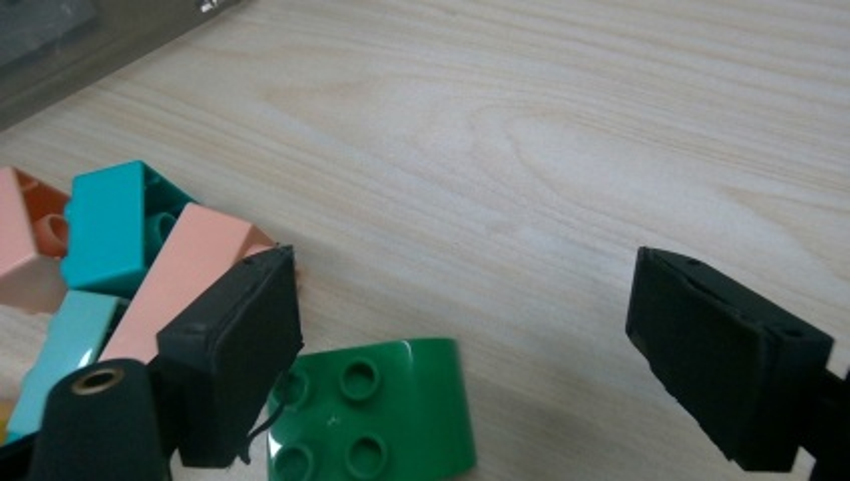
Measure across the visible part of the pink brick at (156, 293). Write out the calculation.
Actual span ≈ 3.8 cm
Edges: (110, 337), (236, 219)
Span in pixels = √((236 - 110)² + (337 - 219)²) = 173 px
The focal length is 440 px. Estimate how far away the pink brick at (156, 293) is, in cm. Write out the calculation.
Distance from the camera = focal length · actual span / span in pixels = 440 · 3.8 / 173 = 9.7 cm
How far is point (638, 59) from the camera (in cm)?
15.2
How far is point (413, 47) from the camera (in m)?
0.161
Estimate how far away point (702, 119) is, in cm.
14.2
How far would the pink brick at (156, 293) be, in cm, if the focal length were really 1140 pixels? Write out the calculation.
Distance from the camera = focal length · actual span / span in pixels = 1140 · 3.8 / 173 = 25.0 cm
